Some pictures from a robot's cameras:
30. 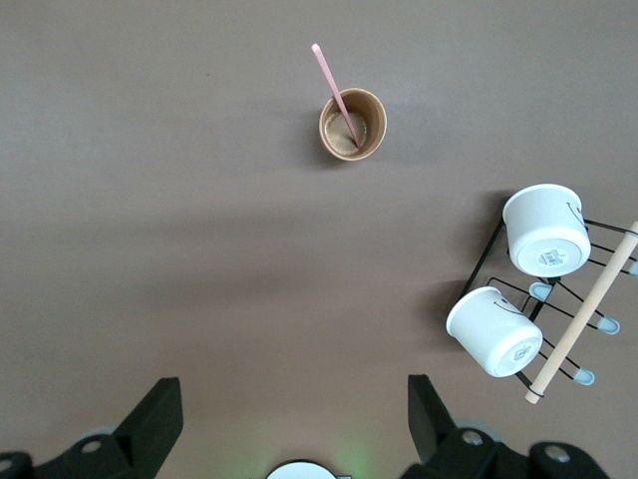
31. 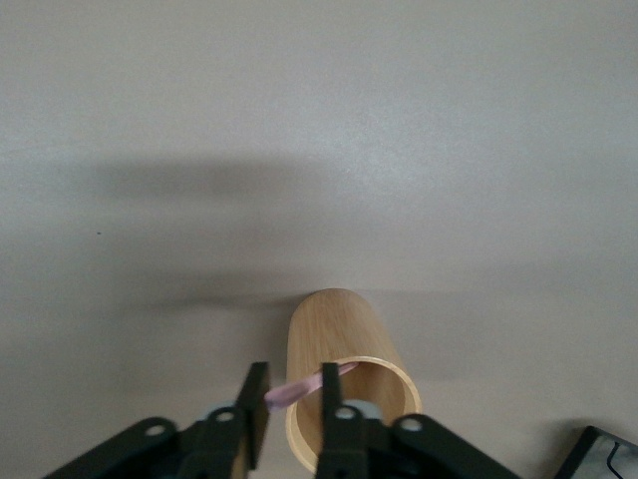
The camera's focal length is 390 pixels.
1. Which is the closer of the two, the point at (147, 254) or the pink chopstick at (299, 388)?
The pink chopstick at (299, 388).
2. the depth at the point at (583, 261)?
34.1 cm.
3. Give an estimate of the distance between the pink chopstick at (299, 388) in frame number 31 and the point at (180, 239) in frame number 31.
18.5 cm.
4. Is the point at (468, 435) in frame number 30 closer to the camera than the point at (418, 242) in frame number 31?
Yes.
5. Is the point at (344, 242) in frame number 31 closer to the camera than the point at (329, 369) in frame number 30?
Yes.
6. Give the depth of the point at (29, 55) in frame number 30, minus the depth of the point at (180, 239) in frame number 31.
22.9 cm.
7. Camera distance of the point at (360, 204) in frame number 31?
31.9 cm.
